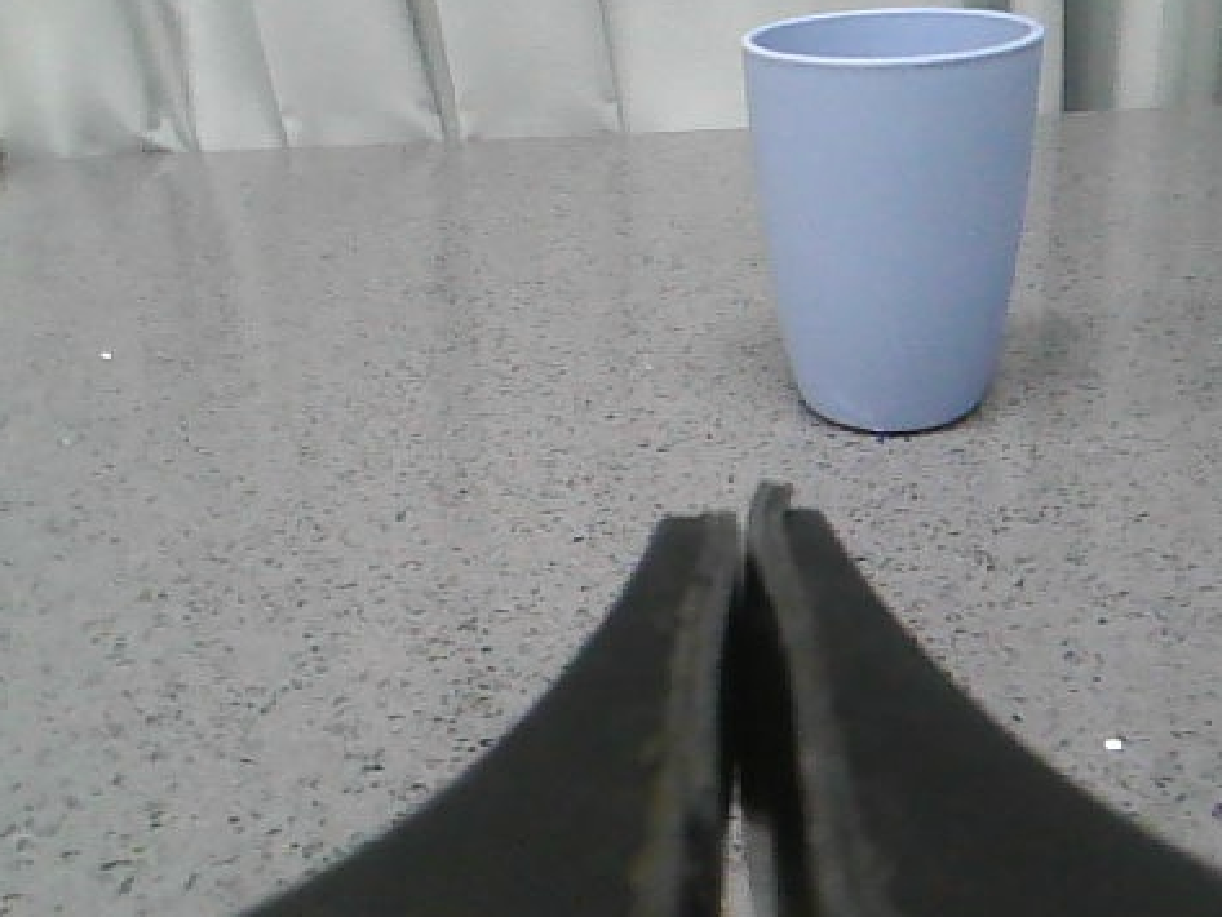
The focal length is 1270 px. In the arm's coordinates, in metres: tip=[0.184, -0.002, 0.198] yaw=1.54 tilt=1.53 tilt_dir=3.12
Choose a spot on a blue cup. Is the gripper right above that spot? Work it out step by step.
Blue cup: at (887, 114)
Spot straight below the gripper: below the picture
Gap right in the picture ~ 0.038 m
Gap up in the picture ~ 0.201 m
Picture right, in the arm's axes = (cos(yaw), sin(yaw)) = (cos(1.54), sin(1.54)) = (0.031, 1.000)
Picture up, in the arm's axes = (-sin(yaw), cos(yaw)) = (-1.000, 0.031)
Move = gap right * picture right + gap up * picture up = 0.038 * (0.031, 1.000) + 0.201 * (-1.000, 0.031) = (-0.200, 0.044) m
Goal = tip + move = (0.184, -0.002) + (-0.200, 0.044) = (-0.016, 0.042) m
Length of the move = sqrt((-0.200)**2 + 0.044**2) = 0.205 m
Lined up (within 0.02 m)? 0.205 >= 0.02, so no
